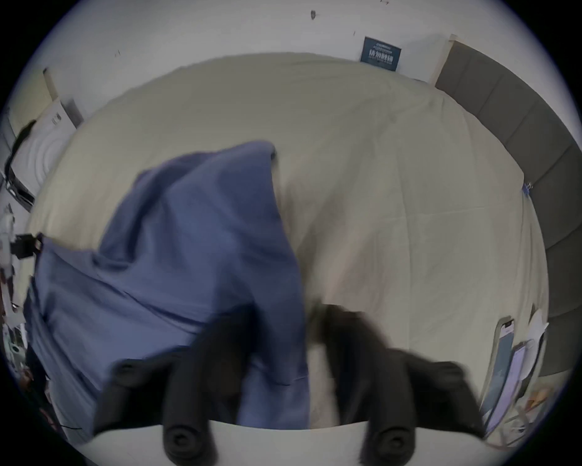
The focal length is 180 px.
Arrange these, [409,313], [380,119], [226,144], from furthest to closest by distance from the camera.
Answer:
[380,119] → [226,144] → [409,313]

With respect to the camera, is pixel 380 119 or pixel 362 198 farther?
pixel 380 119

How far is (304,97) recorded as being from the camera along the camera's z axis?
202 millimetres

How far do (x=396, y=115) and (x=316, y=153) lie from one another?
17.0 centimetres

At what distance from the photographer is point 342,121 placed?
17.6cm

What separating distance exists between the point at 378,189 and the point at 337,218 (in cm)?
5.0

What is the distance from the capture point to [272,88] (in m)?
0.219

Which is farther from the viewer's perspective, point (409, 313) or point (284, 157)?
point (284, 157)

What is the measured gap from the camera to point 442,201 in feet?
0.441

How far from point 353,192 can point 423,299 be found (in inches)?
4.00

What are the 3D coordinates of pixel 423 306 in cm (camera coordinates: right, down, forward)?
(9.9, 5.5, 10.0)

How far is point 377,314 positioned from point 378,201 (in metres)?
0.087

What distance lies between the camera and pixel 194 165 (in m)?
0.153

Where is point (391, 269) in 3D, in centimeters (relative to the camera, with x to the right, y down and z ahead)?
(7.2, 2.6, 11.2)

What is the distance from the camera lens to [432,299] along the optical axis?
10.1cm

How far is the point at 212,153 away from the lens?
0.160 m

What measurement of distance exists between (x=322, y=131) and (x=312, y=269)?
5.66 inches

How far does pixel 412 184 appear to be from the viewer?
0.141m

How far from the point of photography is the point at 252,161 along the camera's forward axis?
14.4 centimetres

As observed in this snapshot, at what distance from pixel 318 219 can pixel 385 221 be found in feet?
0.178

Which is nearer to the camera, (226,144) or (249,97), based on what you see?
(226,144)

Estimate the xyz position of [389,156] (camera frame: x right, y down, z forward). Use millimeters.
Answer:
(103, -79, 154)

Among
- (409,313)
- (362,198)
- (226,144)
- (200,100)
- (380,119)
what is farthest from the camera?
(200,100)
